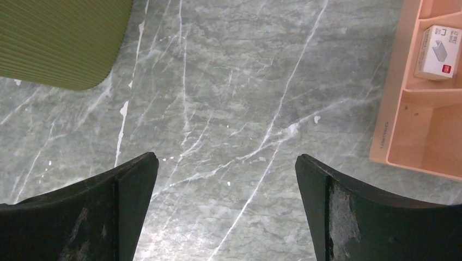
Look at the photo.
Prompt: Would the hand remain short of the large container at 61,35 following a 0.06 meters forward move along its axis? Answer yes or no.
Response: yes

Prompt: Lateral offset direction of the large container at 61,35 relative to the TCP: left or right?
Response: left

Prompt: How far is the orange desk organiser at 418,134 in front of your fingers, counting only the direction they point, in metres?
Response: 0.100

Prompt: lateral delta fingertips to the orange desk organiser
[metres]
Response: right: 0.230

